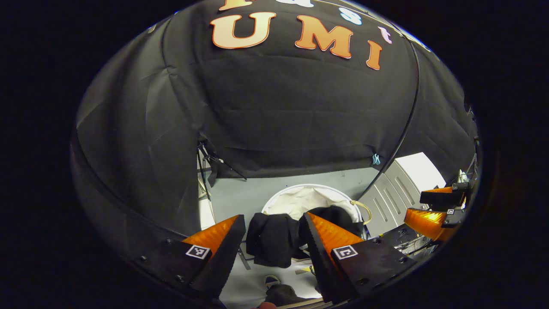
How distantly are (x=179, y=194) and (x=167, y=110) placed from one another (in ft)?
1.67

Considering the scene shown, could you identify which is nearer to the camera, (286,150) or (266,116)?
(266,116)

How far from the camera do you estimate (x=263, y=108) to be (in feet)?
2.30

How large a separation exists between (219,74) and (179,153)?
51.7cm

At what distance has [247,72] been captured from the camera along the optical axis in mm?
550

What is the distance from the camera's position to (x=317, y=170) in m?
1.06

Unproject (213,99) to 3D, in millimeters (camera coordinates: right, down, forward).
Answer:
(-332, -354, 638)

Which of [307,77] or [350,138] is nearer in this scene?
[307,77]

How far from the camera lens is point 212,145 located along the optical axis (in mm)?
777

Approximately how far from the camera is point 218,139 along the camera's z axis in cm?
79.7

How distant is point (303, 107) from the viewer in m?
0.71

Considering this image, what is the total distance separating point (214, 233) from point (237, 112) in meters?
0.72

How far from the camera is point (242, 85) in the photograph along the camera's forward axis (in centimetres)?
59.9

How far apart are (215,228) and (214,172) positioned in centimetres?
92.4

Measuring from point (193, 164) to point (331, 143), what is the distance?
2.992 feet

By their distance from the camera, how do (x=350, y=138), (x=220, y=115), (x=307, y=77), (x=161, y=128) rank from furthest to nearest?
(x=350, y=138), (x=220, y=115), (x=307, y=77), (x=161, y=128)

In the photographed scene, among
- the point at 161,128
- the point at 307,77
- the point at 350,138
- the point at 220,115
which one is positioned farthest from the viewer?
the point at 350,138

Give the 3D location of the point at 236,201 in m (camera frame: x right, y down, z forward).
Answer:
(-0.259, 0.344, 0.866)

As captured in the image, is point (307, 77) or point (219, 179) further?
point (219, 179)

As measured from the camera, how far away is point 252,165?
3.235 ft

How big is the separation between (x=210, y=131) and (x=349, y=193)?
1088mm

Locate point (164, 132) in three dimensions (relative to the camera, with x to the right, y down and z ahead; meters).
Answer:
(-0.541, -0.132, 0.505)

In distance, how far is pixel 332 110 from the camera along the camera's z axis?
726 millimetres
